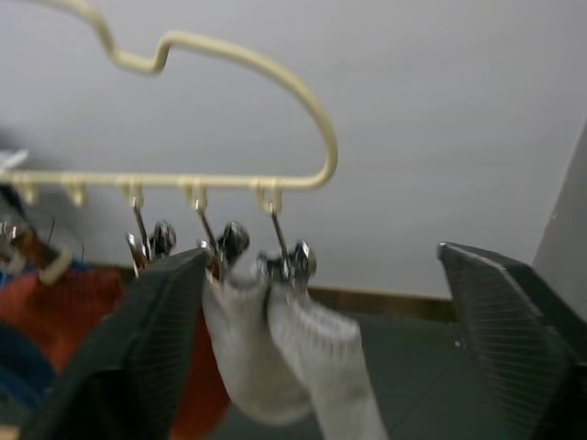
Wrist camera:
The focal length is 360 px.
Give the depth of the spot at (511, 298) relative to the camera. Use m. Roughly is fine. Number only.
0.07
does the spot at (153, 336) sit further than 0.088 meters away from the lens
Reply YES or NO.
NO
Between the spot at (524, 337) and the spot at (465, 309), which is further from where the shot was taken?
spot at (465, 309)
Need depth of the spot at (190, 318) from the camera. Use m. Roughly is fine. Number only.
0.09
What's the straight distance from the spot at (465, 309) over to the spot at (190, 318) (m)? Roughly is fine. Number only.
0.07
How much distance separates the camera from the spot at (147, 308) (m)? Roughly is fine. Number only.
0.07
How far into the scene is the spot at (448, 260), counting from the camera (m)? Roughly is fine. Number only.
0.10
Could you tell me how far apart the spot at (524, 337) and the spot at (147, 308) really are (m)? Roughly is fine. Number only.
0.07
